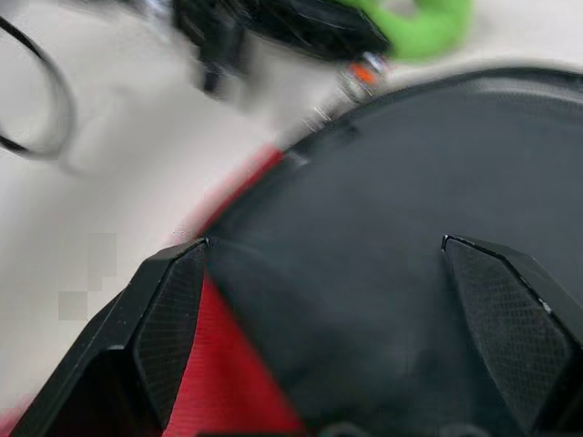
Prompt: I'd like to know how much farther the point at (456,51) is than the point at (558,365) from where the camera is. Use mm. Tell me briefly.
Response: 113 mm.

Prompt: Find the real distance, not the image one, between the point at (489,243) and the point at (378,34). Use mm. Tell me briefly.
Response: Somewhere around 118 mm.

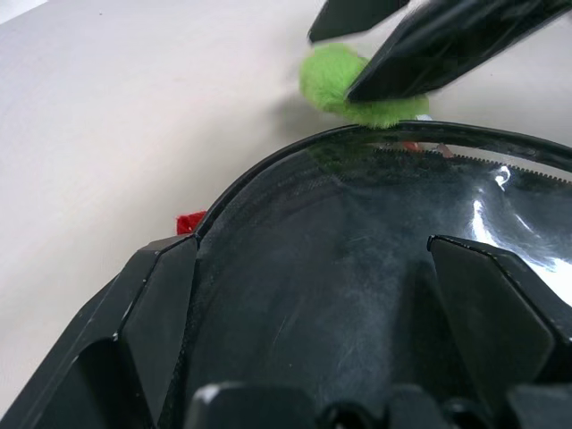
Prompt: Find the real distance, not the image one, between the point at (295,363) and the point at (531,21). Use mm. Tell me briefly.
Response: Somewhere around 119 mm.

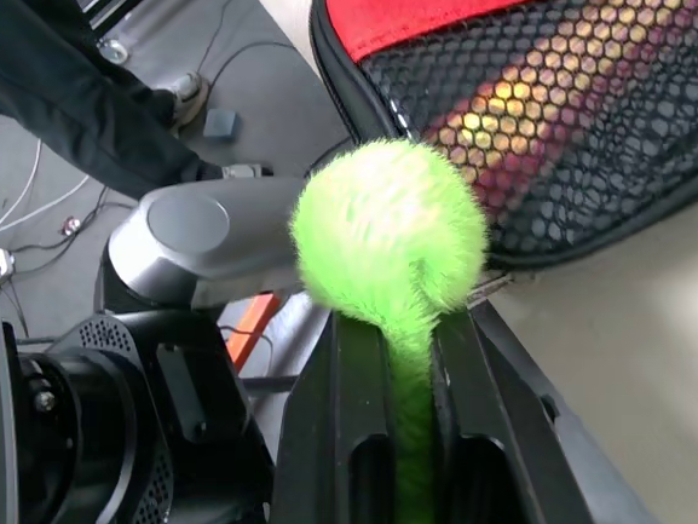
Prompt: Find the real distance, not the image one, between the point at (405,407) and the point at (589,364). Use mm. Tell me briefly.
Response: Somewhere around 86 mm.

